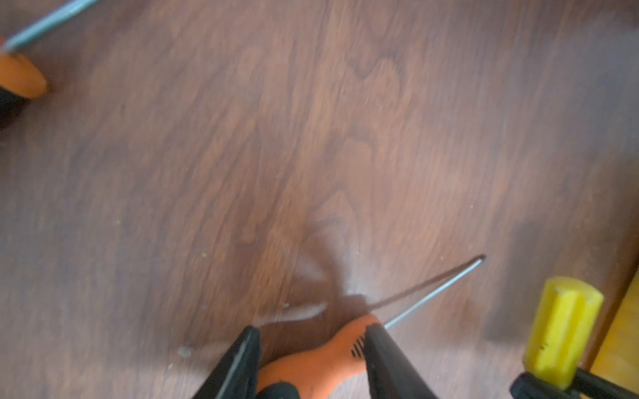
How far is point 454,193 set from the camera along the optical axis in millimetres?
117

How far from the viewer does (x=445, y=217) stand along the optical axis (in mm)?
118

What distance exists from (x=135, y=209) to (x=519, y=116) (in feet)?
0.60

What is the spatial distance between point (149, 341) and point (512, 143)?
196 millimetres

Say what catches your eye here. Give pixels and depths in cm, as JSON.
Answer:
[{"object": "orange-handled screwdriver", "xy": [321, 358], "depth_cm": 9.3}]

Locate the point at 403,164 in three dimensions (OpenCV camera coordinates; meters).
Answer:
(0.042, -0.018, 0.107)

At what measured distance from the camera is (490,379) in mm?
151

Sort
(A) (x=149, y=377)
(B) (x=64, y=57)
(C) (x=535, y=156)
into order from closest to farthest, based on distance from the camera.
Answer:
(B) (x=64, y=57), (A) (x=149, y=377), (C) (x=535, y=156)

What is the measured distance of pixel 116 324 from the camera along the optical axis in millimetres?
87

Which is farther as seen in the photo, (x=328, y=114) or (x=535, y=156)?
(x=535, y=156)

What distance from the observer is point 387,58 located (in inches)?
3.79

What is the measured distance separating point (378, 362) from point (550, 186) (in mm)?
146

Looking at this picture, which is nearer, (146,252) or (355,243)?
(146,252)

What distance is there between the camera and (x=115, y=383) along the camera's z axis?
0.09 meters

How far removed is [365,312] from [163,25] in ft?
0.46

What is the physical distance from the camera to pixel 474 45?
0.346 feet

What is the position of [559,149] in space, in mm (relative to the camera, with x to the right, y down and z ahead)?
(143, -31, 130)

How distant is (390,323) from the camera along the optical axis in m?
0.12
